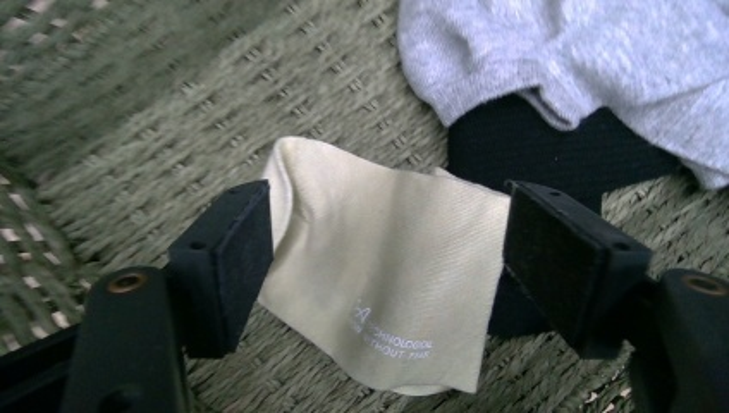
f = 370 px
Please determine how far apart the cream cloth near <379, 284> and the surface at <650, 35> are. (in centimeters) -> 14.0 cm
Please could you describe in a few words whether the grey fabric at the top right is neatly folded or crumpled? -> Loosely crumpled
Estimate the distance from the camera to the cream cloth near <379, 284>. (in centimeters) -> 14.1 cm
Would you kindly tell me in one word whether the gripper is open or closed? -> Open
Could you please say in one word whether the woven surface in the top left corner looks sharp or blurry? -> Blurry
